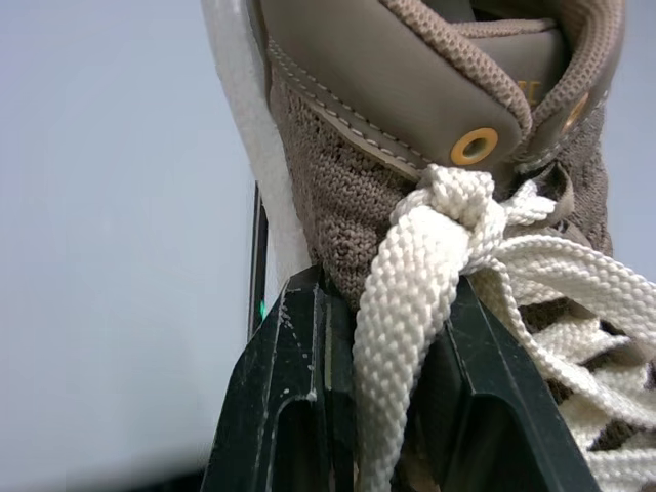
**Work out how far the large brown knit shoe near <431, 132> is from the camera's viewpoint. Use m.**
0.072 m

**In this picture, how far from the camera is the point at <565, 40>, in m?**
0.081 m

